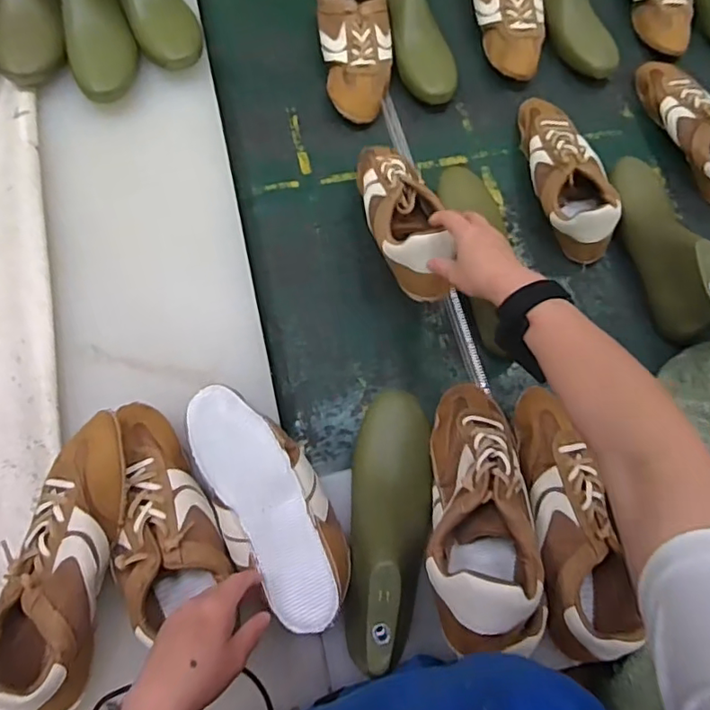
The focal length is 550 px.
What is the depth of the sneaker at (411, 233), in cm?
68.4
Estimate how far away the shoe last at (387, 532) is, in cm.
55.7
